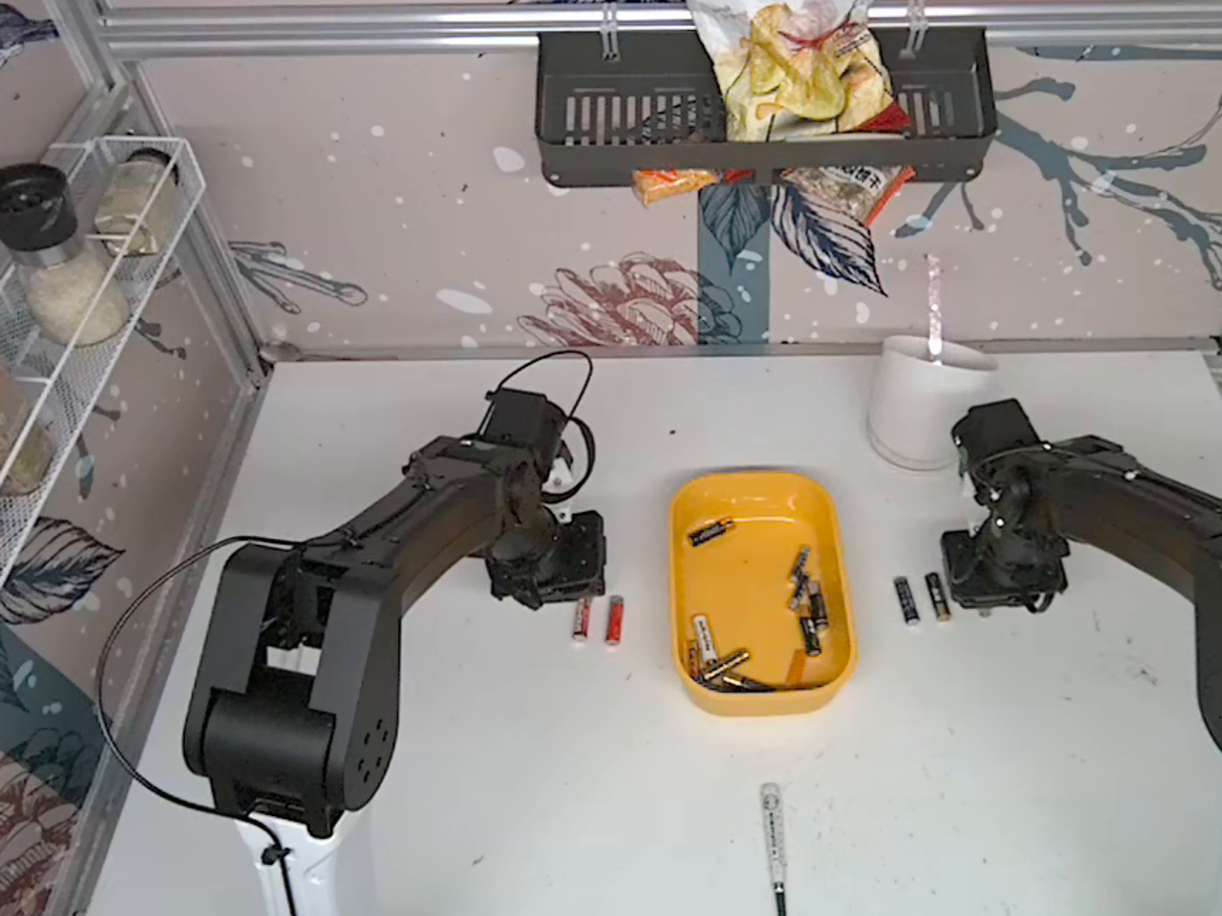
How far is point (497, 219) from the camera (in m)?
1.146
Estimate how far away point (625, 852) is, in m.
0.864
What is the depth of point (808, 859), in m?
0.855
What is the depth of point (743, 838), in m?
0.869
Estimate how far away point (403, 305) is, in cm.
123.7
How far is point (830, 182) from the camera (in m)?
0.907
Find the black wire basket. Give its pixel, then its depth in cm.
(606, 114), 96.0 cm
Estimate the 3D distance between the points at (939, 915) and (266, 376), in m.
0.952
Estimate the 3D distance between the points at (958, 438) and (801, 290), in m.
0.402
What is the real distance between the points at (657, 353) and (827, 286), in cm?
22.1
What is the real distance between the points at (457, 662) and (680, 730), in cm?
22.0
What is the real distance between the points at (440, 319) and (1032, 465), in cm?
76.0
